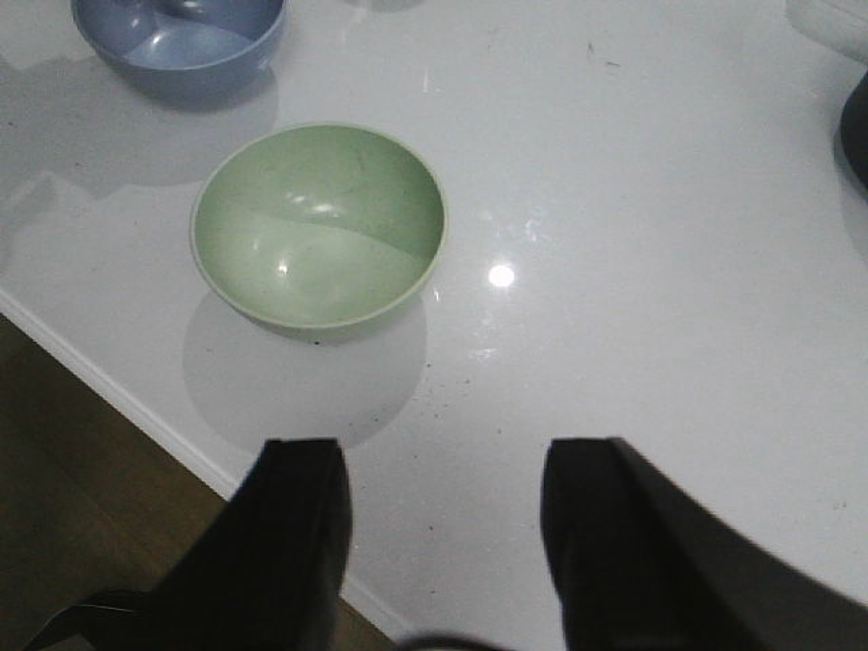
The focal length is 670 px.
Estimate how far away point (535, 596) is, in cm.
32.0
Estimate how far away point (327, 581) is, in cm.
9.3
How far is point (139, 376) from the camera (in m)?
0.368
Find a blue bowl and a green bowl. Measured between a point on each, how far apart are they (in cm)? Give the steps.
Blue bowl: at (185, 50), depth ≈ 48.6 cm
Green bowl: at (318, 229), depth ≈ 40.5 cm
Gap in the image plane ≈ 17.6 cm
Depth gap = 48.6 − 40.5 = 8.1 cm
Distance = √(gap in the image plane² + depth gap²) = √(17.6² + 8.1²) = 19.4 cm
